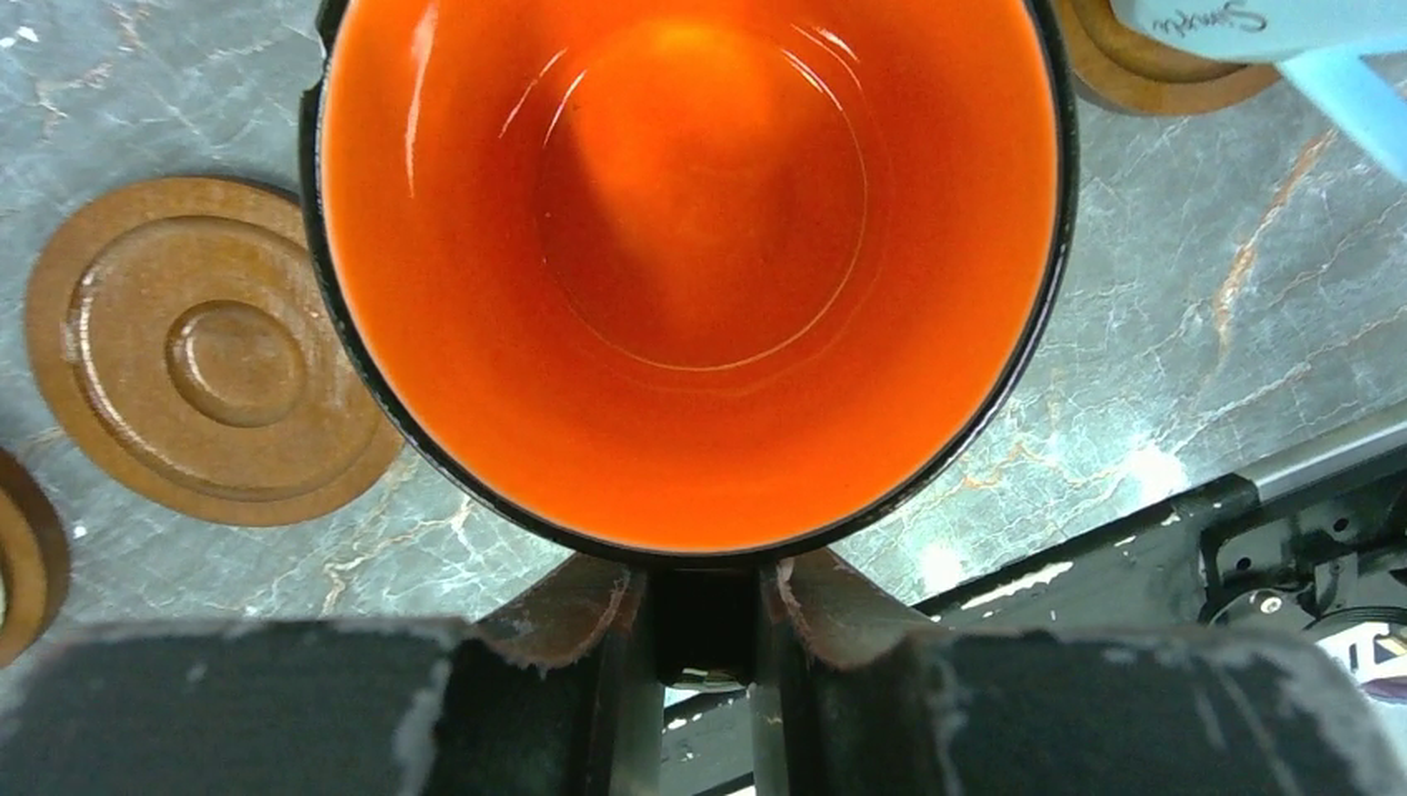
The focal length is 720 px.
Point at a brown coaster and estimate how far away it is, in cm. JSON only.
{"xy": [208, 397], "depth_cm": 22.0}
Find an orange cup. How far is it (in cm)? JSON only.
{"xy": [691, 214], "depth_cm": 13.6}
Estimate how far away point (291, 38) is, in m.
0.196
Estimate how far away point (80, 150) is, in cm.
20.0
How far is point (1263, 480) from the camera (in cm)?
27.9
